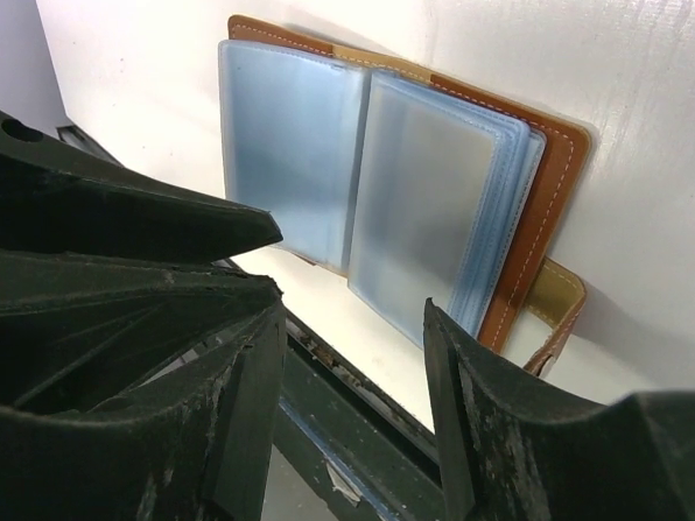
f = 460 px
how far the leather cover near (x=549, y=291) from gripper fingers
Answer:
2.5 in
